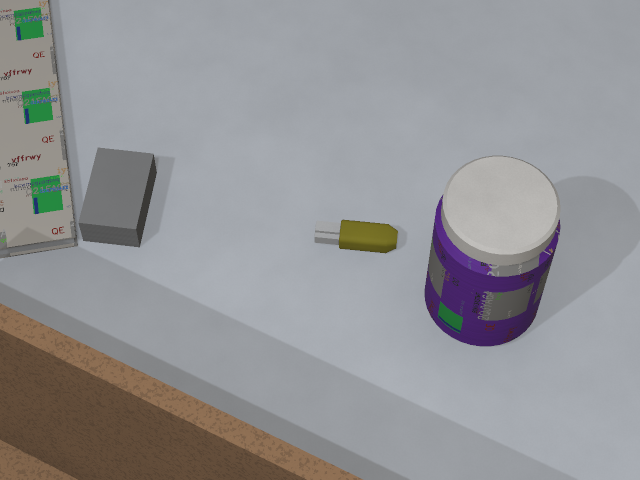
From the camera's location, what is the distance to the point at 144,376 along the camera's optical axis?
1.978ft

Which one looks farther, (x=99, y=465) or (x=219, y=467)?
(x=99, y=465)

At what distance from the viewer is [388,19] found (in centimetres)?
92.7

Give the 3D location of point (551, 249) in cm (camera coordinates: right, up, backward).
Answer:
(12.3, -0.5, -73.2)

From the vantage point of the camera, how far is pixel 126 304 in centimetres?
81.4

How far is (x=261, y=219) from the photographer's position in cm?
84.5

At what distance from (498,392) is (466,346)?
3.4 cm

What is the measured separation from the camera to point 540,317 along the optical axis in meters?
0.811

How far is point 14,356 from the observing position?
63.6 centimetres

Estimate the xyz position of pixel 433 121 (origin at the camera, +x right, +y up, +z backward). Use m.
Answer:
(0.073, 0.076, -0.884)

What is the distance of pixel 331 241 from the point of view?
829 mm

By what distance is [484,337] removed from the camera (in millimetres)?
785

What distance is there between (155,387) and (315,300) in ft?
0.750

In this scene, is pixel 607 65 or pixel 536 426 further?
pixel 607 65

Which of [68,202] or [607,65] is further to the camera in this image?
[607,65]

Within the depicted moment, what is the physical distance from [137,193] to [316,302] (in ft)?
0.414

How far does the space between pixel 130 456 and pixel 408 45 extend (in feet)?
1.212

